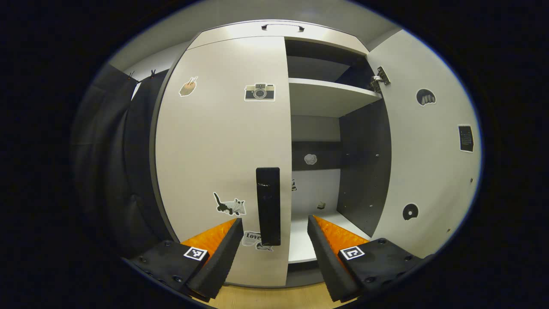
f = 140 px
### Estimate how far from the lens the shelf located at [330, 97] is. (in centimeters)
30.3

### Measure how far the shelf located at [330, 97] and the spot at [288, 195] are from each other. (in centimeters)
28.9

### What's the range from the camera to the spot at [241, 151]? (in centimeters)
20.3

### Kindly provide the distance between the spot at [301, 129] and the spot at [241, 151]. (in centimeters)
36.8

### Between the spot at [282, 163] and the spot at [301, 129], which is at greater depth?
spot at [301, 129]

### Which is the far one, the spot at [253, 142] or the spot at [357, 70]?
spot at [357, 70]

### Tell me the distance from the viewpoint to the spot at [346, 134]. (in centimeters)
46.9

